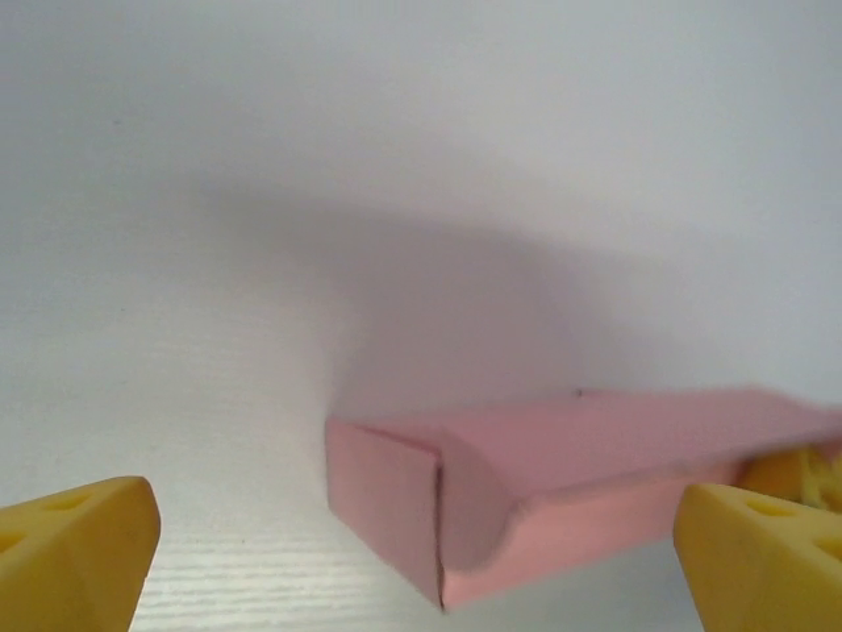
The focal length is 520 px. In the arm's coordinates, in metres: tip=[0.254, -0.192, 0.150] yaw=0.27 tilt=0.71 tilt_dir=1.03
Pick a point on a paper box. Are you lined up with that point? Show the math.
Paper box: pixel (553, 489)
Going straight down, the gripper lands at: (251, 402)
Gap right in the image ~ 0.040 m
Gap up in the image ~ -0.006 m
Image right, in the arm's axes = (cos(yaw), sin(yaw)) = (cos(0.27), sin(0.27)) = (0.964, 0.267)
Image up, in the arm's axes = (-sin(yaw), cos(yaw)) = (-0.267, 0.964)
Move = gap right * image right + gap up * image up = 0.040 * (0.964, 0.267) + (-0.006) * (-0.267, 0.964) = (0.040, 0.005) m
Target = tip + move = (0.254, -0.192) + (0.040, 0.005) = (0.294, -0.187) m
Distance to move = sqrt(0.040**2 + 0.005**2) = 0.040 m
Lined up (within 0.02 m)? 0.040 >= 0.02, so no
